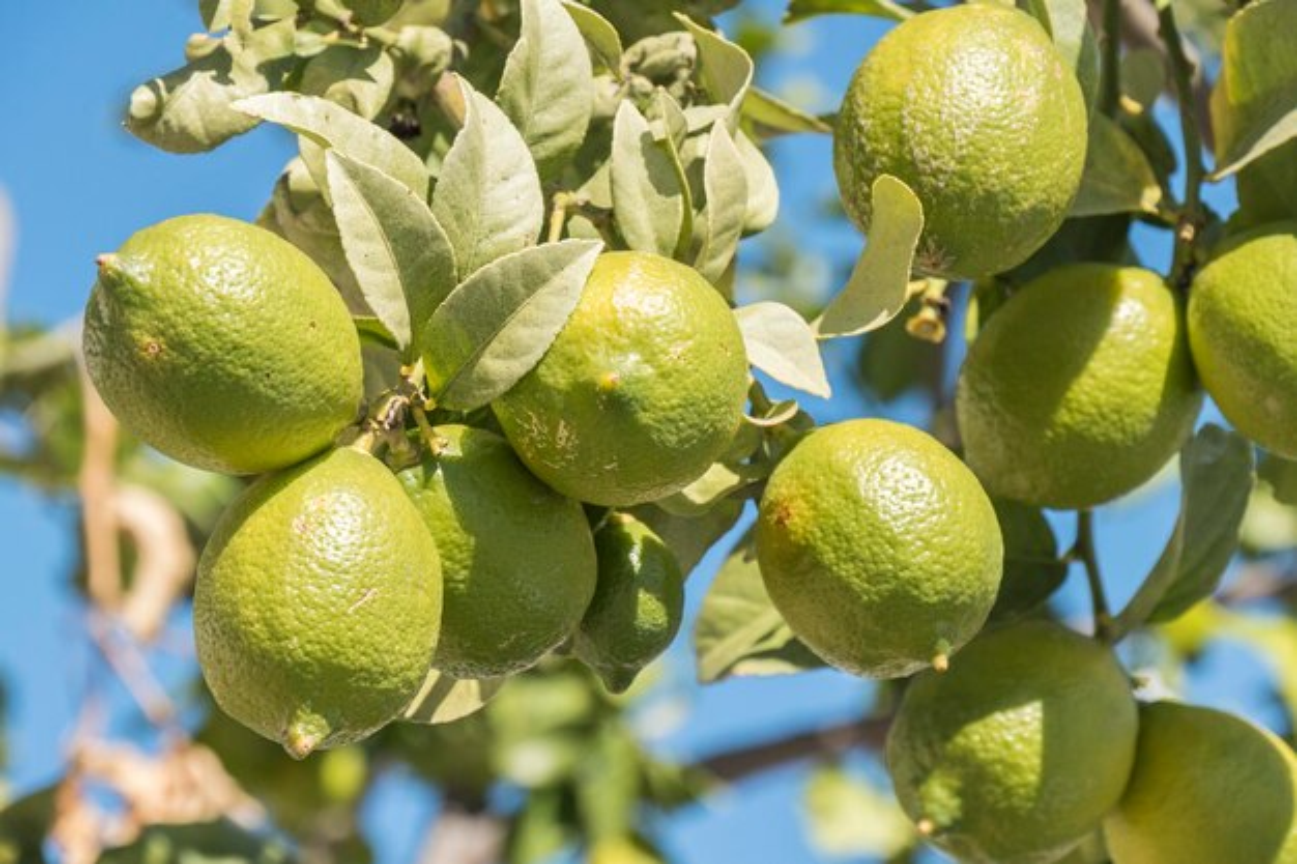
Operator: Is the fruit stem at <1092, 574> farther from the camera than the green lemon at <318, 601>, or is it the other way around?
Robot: the fruit stem
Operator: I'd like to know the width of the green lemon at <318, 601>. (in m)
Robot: around 0.065 m
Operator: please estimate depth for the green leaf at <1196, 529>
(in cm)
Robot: around 80.3 cm
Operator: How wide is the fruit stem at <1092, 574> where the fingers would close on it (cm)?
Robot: around 0.3 cm
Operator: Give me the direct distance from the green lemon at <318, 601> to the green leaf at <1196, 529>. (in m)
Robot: around 0.296 m
